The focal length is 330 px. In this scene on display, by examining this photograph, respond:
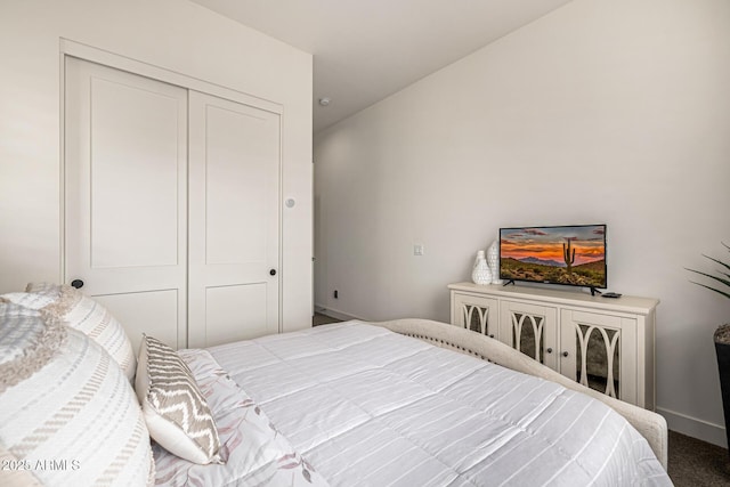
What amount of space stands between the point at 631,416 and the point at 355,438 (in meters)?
0.94

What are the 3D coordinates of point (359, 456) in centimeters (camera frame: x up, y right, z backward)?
(-54, -1, -83)

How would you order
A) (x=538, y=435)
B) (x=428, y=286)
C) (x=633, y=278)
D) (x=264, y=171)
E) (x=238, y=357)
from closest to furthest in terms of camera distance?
1. (x=538, y=435)
2. (x=238, y=357)
3. (x=633, y=278)
4. (x=264, y=171)
5. (x=428, y=286)

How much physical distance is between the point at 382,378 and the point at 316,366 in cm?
29

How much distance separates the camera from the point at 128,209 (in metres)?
2.08

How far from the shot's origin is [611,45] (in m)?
2.17

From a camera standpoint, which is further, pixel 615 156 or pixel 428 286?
pixel 428 286

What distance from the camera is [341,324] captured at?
2039 millimetres

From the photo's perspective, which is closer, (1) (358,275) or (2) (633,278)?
(2) (633,278)

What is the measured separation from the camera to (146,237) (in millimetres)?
2152

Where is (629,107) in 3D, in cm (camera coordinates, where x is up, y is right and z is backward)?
(87, 168, -210)

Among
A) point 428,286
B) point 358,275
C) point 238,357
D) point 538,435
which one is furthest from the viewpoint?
point 358,275

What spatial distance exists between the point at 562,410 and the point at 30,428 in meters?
1.26

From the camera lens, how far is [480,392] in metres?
1.16

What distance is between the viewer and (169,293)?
225cm

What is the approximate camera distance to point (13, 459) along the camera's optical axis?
0.44 metres

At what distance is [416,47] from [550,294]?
228 centimetres

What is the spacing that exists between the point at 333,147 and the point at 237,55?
221 centimetres

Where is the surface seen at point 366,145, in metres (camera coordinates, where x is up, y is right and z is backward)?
(1.22, 0.02, -4.11)

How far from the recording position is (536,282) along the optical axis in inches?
95.6

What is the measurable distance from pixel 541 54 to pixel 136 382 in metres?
3.12

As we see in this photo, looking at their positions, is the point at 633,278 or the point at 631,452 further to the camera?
the point at 633,278

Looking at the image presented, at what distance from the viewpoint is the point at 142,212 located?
2135 millimetres
